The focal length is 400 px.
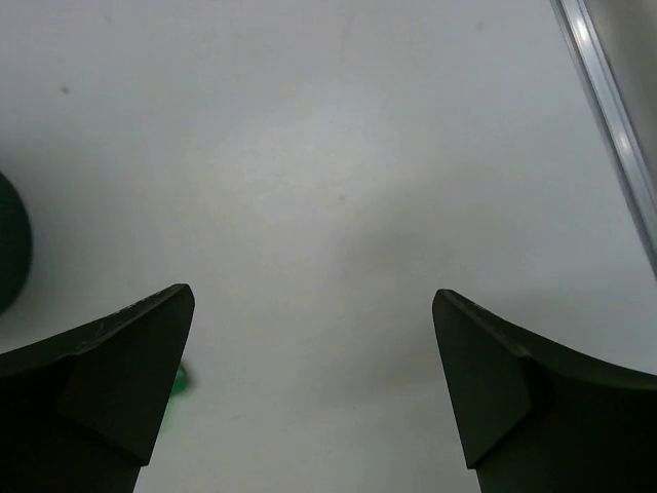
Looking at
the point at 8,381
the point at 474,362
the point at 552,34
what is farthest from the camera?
the point at 552,34

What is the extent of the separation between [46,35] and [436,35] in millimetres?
345

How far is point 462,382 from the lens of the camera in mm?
118

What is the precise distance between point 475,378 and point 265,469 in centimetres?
30.3

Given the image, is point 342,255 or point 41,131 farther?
point 41,131

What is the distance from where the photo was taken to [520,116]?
0.981 ft

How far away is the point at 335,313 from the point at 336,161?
0.12 meters

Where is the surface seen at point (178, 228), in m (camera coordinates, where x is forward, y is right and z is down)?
(0.349, -0.131, -0.021)

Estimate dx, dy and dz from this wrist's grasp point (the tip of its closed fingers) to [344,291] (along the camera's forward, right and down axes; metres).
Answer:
(0.179, 0.019, 0.015)

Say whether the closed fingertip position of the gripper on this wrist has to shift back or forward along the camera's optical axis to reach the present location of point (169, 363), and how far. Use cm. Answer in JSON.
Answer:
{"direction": "back", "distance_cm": 1.8}

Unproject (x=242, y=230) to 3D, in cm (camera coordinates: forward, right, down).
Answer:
(34.0, -7.3, -1.9)

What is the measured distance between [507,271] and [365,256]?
0.11m

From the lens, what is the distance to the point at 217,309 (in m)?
0.35

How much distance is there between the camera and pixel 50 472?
77mm

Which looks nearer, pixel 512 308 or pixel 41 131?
pixel 512 308

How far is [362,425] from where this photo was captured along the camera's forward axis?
1.090 ft

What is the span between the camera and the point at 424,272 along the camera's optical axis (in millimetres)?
316

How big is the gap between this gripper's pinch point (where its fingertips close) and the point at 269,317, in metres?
0.20

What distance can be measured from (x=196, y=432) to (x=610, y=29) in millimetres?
459

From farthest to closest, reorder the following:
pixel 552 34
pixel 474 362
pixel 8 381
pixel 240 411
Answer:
1. pixel 240 411
2. pixel 552 34
3. pixel 474 362
4. pixel 8 381

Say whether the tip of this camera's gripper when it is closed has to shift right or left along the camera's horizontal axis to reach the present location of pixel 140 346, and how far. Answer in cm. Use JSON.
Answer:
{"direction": "left", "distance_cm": 4.6}

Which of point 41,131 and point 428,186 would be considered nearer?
point 428,186

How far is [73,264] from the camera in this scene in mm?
369

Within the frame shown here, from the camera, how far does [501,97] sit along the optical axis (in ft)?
0.99

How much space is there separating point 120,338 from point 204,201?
25.8 centimetres

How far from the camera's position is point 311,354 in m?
0.34

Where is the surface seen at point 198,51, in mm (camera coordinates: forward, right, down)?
(338, -110, -170)
